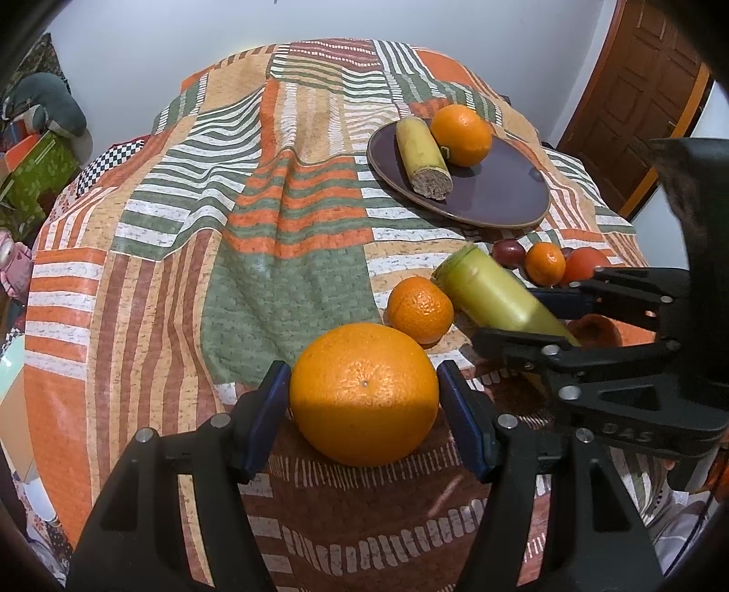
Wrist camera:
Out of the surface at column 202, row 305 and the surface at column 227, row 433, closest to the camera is the surface at column 227, row 433.
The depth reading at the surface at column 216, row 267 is 14.4 centimeters.
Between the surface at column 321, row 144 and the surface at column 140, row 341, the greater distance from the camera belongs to the surface at column 321, row 144.
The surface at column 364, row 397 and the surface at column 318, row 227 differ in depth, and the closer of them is the surface at column 364, row 397.
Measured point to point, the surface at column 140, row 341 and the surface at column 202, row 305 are 7.3 centimeters apart.
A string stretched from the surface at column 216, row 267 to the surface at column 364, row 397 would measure 11.1 centimeters.
